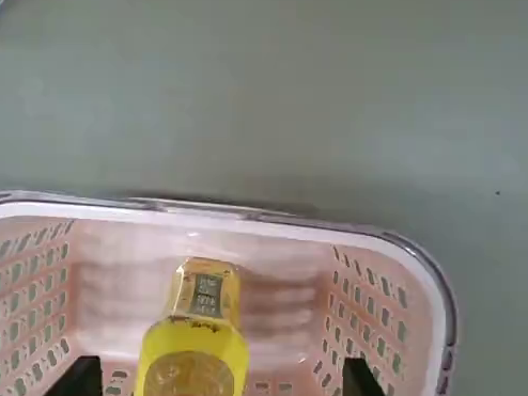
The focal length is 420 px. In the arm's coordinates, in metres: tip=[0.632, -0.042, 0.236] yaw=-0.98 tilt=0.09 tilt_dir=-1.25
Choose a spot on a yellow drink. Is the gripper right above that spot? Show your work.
Yellow drink: pixel (191, 363)
Spot straight below the gripper: (221, 246)
Gap right in the picture ≈ -0.016 m
Gap up in the picture ≈ -0.026 m
Picture right, in the arm's axes = (cos(yaw), sin(yaw)) = (cos(-0.98), sin(-0.98)) = (0.557, -0.830)
Picture up, in the arm's axes = (-sin(yaw), cos(yaw)) = (0.830, 0.557)
Move = gap right × picture right + gap up × picture up = -0.016 × (0.557, -0.830) + (-0.026) × (0.830, 0.557) = (-0.030, -0.001) m
Goal = tip + move = (0.632, -0.042) + (-0.030, -0.001) = (0.602, -0.043) m
Length of the move = √((-0.030)² + (-0.001)²) = 0.030 m
Lined up (within 0.02 m)? 0.030 ≥ 0.02, so no
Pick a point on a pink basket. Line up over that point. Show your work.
Pink basket: pixel (383, 319)
Spot straight below the gripper: (221, 246)
Gap right in the picture ≈ 0.110 m
Gap up in the picture ≈ -0.032 m
Picture right, in the arm's axes = (cos(yaw), sin(yaw)) = (cos(-0.98), sin(-0.98)) = (0.557, -0.830)
Picture up, in the arm's axes = (-sin(yaw), cos(yaw)) = (0.830, 0.557)
Move = gap right × picture right + gap up × picture up = 0.110 × (0.557, -0.830) + (-0.032) × (0.830, 0.557) = (0.035, -0.109) m
Goal = tip + move = (0.632, -0.042) + (0.035, -0.109) = (0.667, -0.151) m
Length of the move = √(0.035² + (-0.109)²) = 0.114 m
Lined up before moving (within 0.02 m)? 0.114 ≥ 0.02, so no
